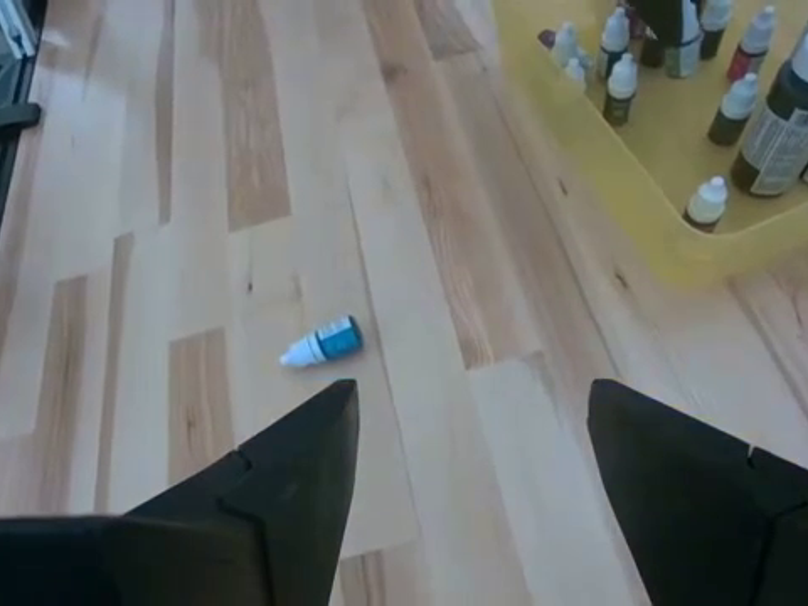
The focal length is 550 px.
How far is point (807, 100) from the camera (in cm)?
26.8
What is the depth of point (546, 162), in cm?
37.1
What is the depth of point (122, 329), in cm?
35.9
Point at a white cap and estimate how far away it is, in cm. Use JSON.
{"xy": [707, 204], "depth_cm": 29.0}
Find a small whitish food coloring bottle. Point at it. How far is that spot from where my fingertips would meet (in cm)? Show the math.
Where the fingertips would meet: at (477, 399), depth ≈ 10.9 cm
Small whitish food coloring bottle: at (332, 342), depth ≈ 31.6 cm
Ahead = object depth - fingertip depth = 31.6 - 10.9 = 20.7 cm
Right of the fingertips ≈ -6.3 cm
Down from the fingertips ≈ 0.3 cm
Distance = sqrt(ahead^2 + right^2 + down^2) = sqrt(20.7^2 + (-6.3)^2 + 0.3^2) = 21.6 cm
